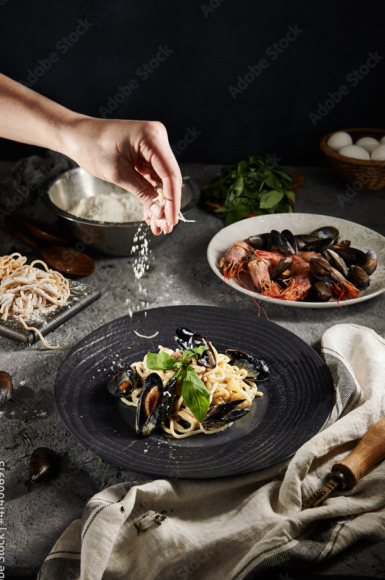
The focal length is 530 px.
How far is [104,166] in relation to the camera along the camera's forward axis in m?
1.95

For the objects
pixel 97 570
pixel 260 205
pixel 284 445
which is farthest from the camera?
pixel 260 205

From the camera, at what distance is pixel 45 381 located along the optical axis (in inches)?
72.5

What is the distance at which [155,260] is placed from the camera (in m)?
2.66

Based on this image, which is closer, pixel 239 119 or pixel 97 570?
pixel 97 570

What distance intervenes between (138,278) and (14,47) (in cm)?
209

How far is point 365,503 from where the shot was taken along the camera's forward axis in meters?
1.32

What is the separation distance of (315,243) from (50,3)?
7.65ft

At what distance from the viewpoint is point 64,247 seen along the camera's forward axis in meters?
2.54

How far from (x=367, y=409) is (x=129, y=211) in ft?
5.22

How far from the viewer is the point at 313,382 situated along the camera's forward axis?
5.59 ft

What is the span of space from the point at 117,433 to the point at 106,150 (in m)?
1.00

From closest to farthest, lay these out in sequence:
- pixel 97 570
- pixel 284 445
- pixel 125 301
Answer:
pixel 97 570 < pixel 284 445 < pixel 125 301

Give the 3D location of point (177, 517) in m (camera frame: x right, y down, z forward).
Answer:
(-0.04, 0.59, 1.37)

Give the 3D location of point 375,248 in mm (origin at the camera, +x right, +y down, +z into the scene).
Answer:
(878, -198, 2510)

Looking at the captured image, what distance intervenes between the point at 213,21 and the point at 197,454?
2.87 metres

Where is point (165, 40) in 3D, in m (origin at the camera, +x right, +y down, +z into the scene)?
(-0.17, -1.63, 3.44)

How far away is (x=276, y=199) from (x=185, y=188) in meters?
0.49

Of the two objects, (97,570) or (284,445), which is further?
(284,445)

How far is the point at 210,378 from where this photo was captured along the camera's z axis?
1.68 meters

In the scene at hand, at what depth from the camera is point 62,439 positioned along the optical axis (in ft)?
5.26

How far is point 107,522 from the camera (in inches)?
49.3
